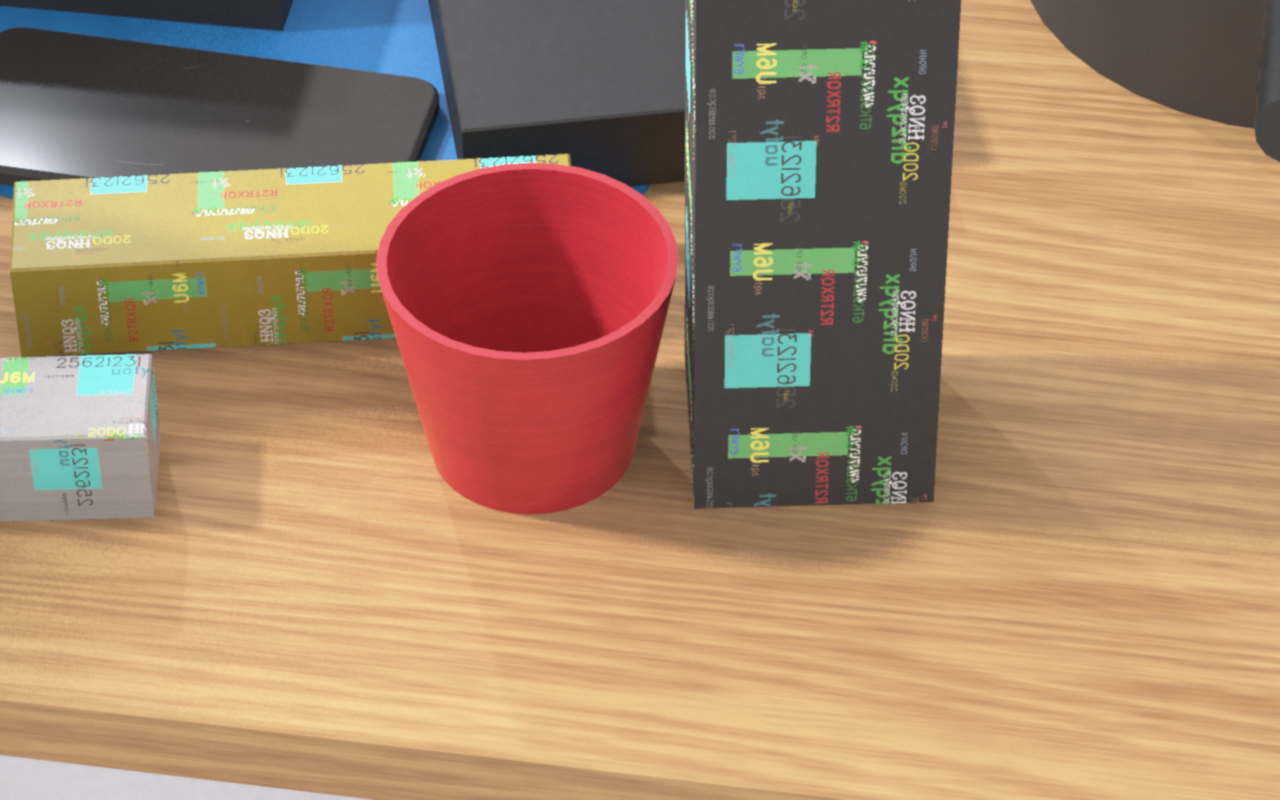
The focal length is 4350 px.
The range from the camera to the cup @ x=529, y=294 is 136 cm.
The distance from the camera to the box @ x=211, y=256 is 137 cm.
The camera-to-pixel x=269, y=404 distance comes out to 138 cm.
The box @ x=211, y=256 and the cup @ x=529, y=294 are 10 cm apart.
